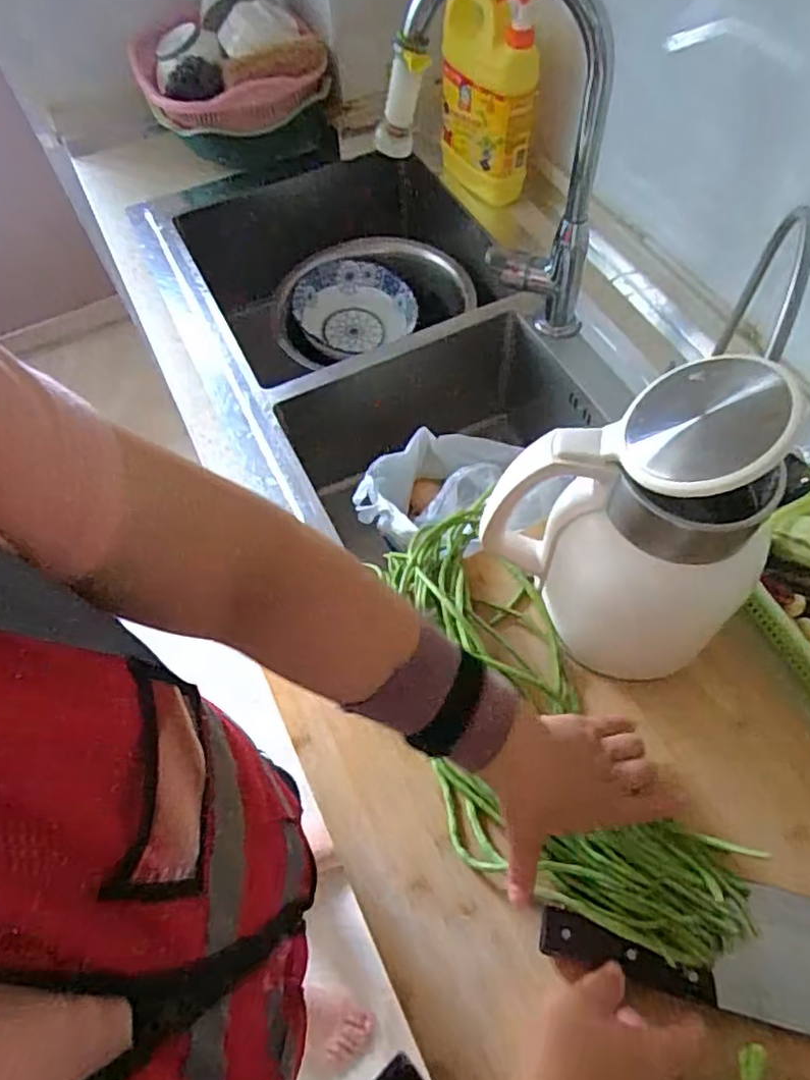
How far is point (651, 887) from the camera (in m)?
0.451
